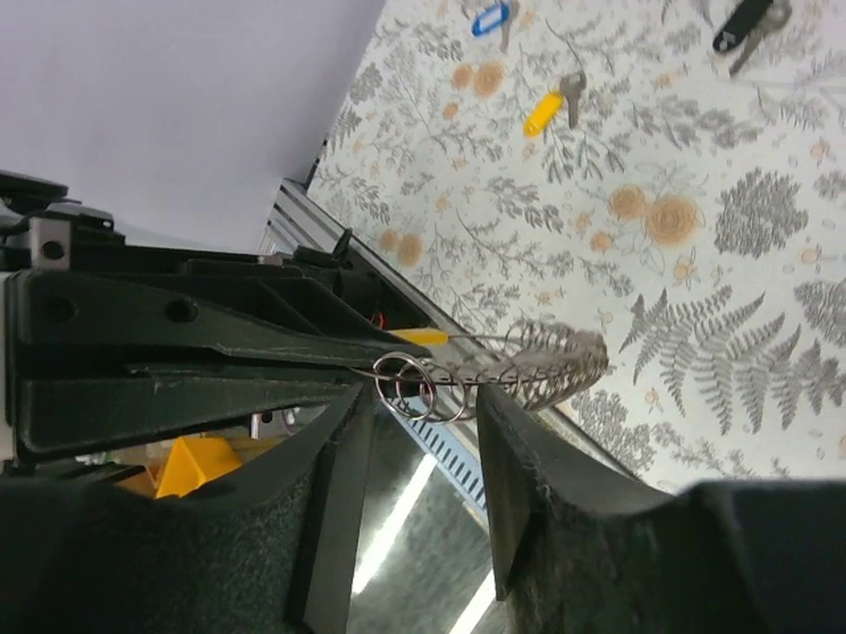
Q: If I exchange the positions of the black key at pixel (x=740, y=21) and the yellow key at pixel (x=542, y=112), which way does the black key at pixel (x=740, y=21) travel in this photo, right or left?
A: left
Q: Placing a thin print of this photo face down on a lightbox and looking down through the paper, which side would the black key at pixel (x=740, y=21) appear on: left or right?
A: left
